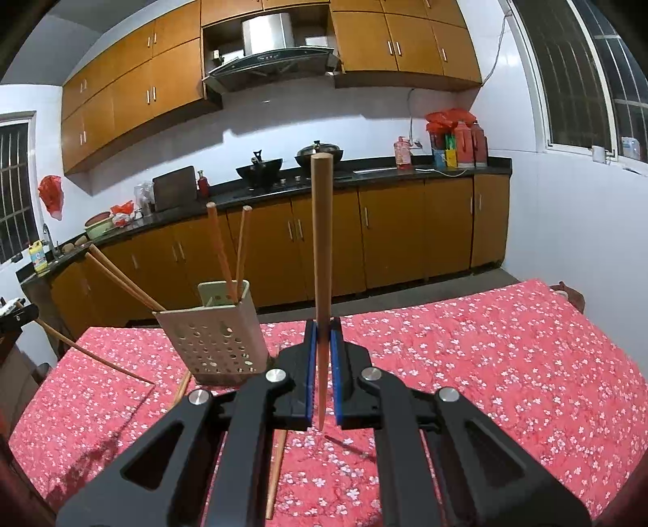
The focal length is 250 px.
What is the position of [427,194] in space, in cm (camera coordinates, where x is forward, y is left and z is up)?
(136.7, -62.0, 41.1)

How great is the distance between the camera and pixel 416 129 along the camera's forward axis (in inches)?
67.16

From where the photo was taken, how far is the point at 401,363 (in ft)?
1.065

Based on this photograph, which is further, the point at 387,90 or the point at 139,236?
the point at 387,90

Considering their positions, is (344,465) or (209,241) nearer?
(344,465)

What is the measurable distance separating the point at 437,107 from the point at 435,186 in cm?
93.4

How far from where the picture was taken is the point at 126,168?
5.255 ft

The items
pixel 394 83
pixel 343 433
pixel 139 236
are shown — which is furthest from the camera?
pixel 394 83

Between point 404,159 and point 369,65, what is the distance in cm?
75.9

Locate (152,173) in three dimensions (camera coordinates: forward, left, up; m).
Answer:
(1.661, 1.452, 0.763)

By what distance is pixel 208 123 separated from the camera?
62.06 inches

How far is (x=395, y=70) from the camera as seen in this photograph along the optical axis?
122.0 cm

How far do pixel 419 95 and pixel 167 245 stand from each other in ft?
7.164

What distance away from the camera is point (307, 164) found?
149.4 cm

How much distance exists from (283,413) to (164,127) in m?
2.204

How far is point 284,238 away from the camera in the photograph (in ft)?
4.617

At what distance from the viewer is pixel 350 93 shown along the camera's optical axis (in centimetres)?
157.9

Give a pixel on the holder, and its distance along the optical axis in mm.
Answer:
(215, 337), 280 mm
